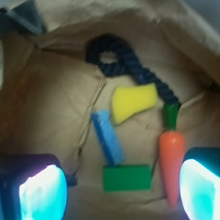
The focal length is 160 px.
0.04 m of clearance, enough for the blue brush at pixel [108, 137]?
yep
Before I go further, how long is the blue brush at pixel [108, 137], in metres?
0.066 m
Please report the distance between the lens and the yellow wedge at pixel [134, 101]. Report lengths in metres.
0.178 m
